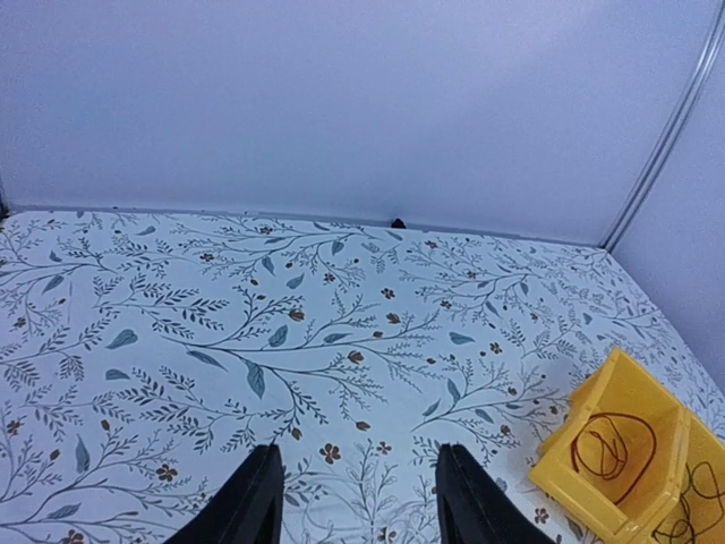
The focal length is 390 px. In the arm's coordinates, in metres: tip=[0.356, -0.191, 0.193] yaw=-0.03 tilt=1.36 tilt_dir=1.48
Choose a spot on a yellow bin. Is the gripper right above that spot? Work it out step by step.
Yellow bin: at (613, 464)
Spot straight below the gripper: below the image
Offset right in the image ≈ 0.334 m
Offset up in the image ≈ 0.078 m
Image right, in the arm's axes = (cos(yaw), sin(yaw)) = (cos(-0.03), sin(-0.03)) = (1.000, -0.030)
Image up, in the arm's axes = (-sin(yaw), cos(yaw)) = (0.030, 1.000)
Move = offset right × image right + offset up × image up = 0.334 × (1.000, -0.030) + 0.078 × (0.030, 1.000) = (0.336, 0.068) m
New position = tip + move = (0.356, -0.191) + (0.336, 0.068) = (0.692, -0.123) m
Length of the move = √(0.336² + 0.068²) = 0.343 m
Lined up (within 0.02 m)? 0.343 ≥ 0.02, so no
